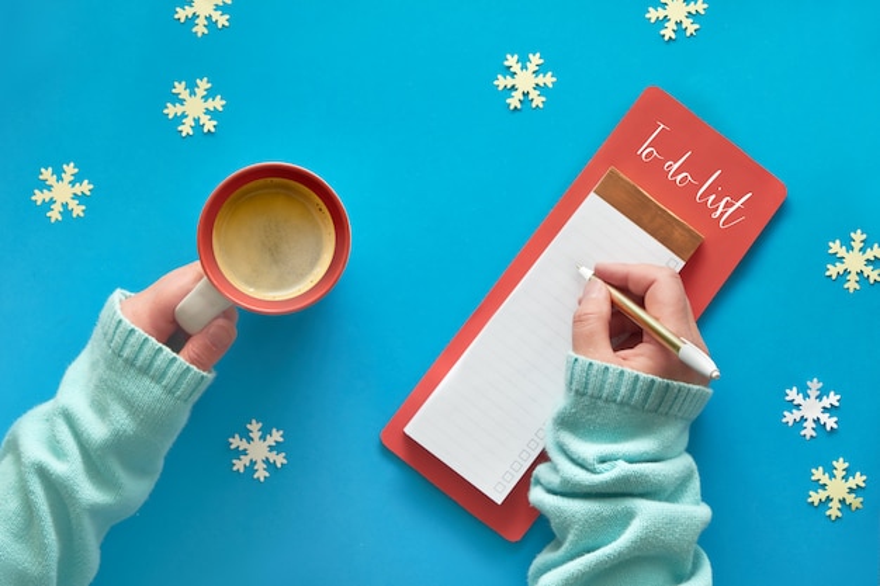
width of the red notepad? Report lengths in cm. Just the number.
12.4

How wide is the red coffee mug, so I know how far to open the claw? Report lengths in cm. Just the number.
9.2

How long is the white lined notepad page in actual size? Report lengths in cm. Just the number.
20.0

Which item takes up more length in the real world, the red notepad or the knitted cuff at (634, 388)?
red notepad

